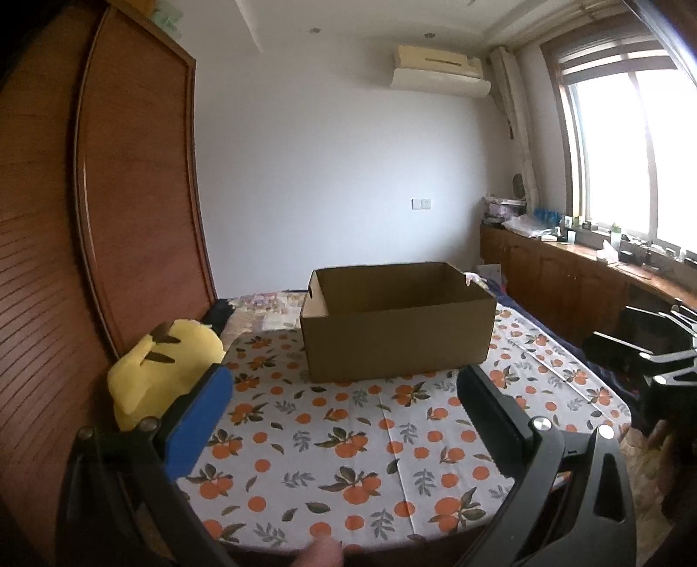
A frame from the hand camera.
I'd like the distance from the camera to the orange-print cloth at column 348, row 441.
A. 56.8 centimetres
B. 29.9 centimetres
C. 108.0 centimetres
B
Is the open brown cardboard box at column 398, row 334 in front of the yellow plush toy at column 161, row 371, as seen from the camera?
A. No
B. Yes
B
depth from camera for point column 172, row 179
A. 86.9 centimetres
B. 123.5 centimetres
A
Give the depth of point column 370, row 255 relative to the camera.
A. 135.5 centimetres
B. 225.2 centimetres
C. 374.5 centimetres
B
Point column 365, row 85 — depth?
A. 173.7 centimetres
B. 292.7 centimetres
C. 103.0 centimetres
A
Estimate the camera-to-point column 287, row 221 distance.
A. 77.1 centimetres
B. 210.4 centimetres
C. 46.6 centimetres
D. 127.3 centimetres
B
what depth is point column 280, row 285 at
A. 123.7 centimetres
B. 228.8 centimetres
B
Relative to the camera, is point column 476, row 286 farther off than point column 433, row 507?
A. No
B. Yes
B
